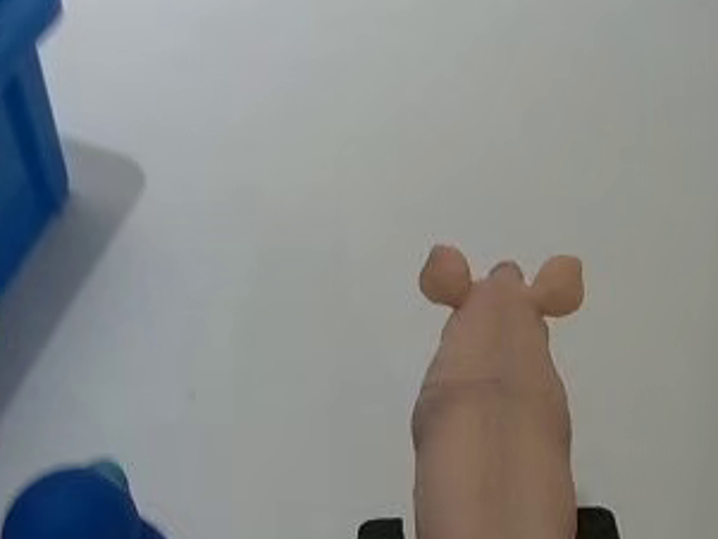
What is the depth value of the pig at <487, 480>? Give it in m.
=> The camera is 0.155 metres from the pig at <487, 480>.
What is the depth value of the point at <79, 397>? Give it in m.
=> The camera is 0.262 metres from the point at <79, 397>.
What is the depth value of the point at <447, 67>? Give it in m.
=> The camera is 0.370 metres from the point at <447, 67>.
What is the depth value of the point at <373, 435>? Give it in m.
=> The camera is 0.258 metres from the point at <373, 435>.
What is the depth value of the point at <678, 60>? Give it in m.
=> The camera is 0.382 metres from the point at <678, 60>.
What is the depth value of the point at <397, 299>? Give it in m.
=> The camera is 0.290 metres from the point at <397, 299>.
